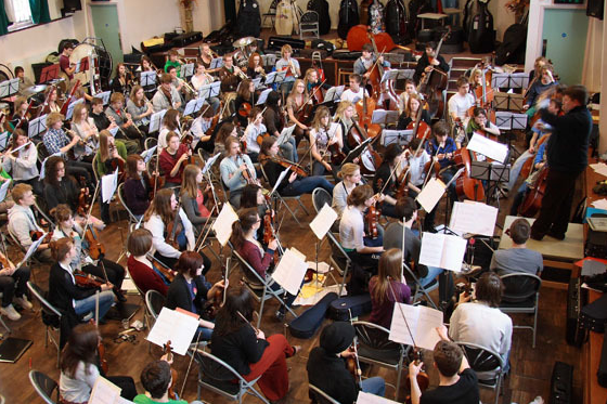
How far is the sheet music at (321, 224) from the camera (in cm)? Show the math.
Endpoints: (333, 208), (314, 234)
Actual span ≈ 28.6 cm
Span in pixels = √((333 - 314)² + (234 - 208)²) = 32 px
Focal length ≈ 650 px
Distance from the camera = focal length × actual span / span in pixels = 650 × 28.6 / 32 = 580.9 cm
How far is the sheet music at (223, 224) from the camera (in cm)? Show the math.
Endpoints: (227, 202), (222, 246)
Actual span ≈ 40.4 cm
Span in pixels = √((227 - 222)² + (246 - 202)²) = 44 px
Distance from the camera = focal length × actual span / span in pixels = 650 × 40.4 / 44 = 596.8 cm
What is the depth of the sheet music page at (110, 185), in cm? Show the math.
Endpoints: (110, 173), (107, 203)
Actual span ≈ 31.9 cm
Span in pixels = √((110 - 107)² + (203 - 173)²) = 30 px
Distance from the camera = focal length × actual span / span in pixels = 650 × 31.9 / 30 = 691.2 cm
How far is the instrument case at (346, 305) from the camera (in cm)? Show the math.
Endpoints: (327, 309), (371, 306)
Actual span ≈ 39.3 cm
Span in pixels = √((371 - 327)² + (309 - 306)²) = 44 px
Distance from the camera = focal length × actual span / span in pixels = 650 × 39.3 / 44 = 580.6 cm
